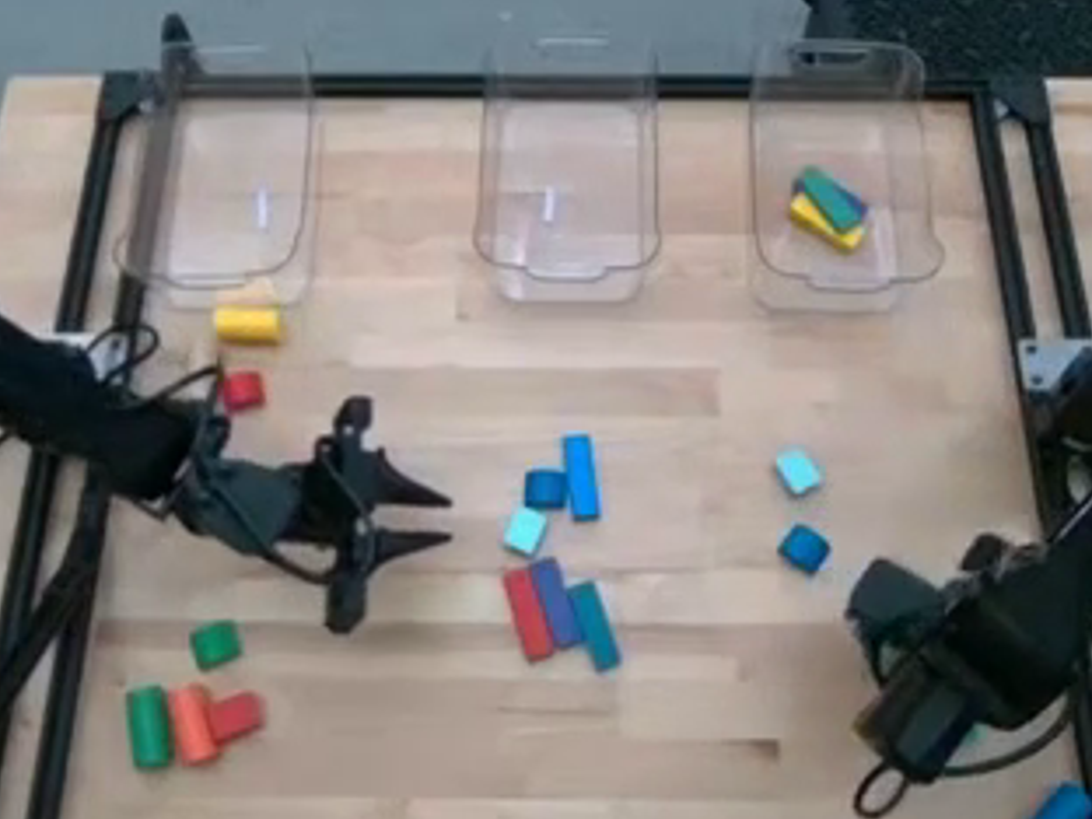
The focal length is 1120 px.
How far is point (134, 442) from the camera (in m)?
0.799
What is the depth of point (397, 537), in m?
0.878
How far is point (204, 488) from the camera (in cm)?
75.4
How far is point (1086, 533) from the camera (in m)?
0.656
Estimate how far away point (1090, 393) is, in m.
0.885
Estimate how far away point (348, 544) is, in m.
0.869
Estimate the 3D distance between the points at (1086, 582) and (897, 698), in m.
0.150
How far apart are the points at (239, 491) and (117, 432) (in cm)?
10.6
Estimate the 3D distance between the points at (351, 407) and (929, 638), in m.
0.463
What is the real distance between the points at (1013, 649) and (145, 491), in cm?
59.2
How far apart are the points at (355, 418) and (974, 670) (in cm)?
48.5
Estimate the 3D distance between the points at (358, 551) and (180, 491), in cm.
14.3
